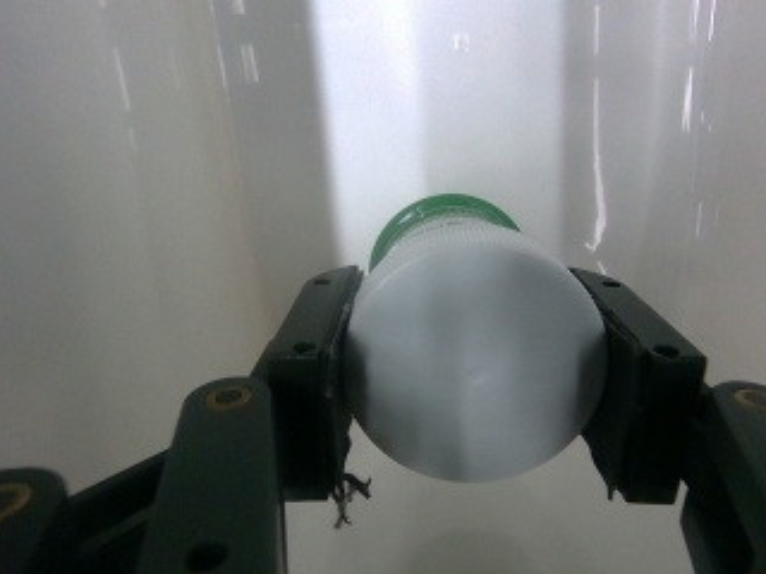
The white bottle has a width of 42 mm.
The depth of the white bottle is 82 mm.
